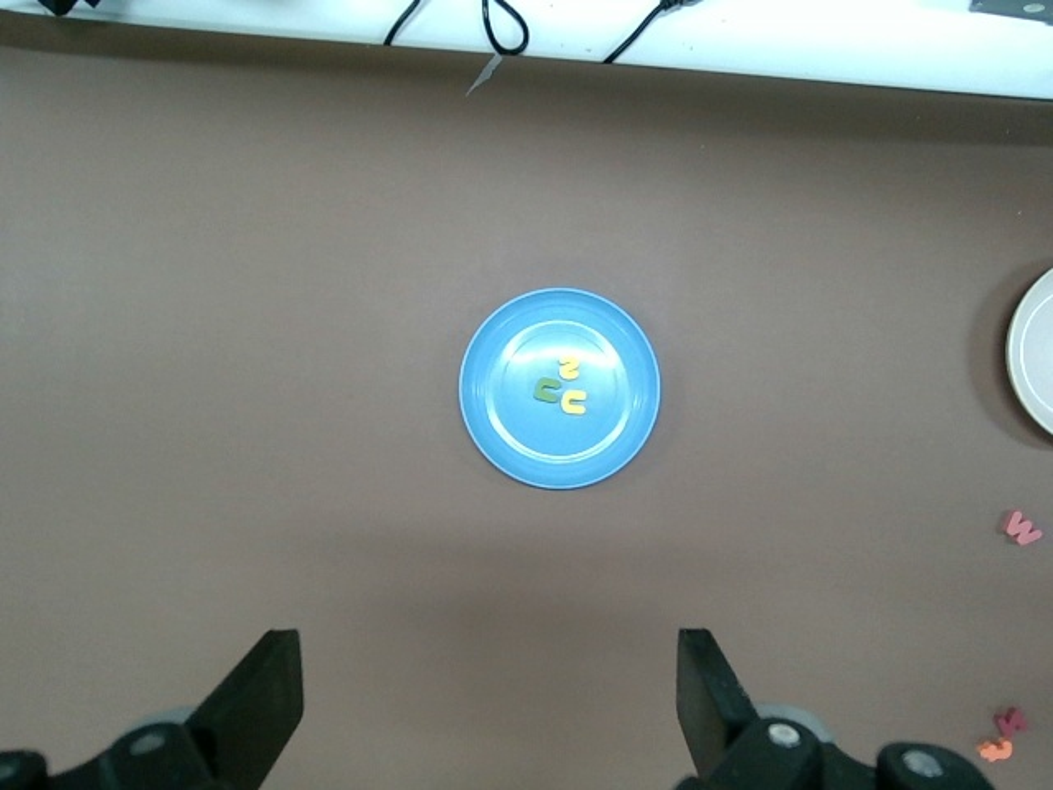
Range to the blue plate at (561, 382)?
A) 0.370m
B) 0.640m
B
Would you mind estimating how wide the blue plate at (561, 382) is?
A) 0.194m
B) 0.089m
A
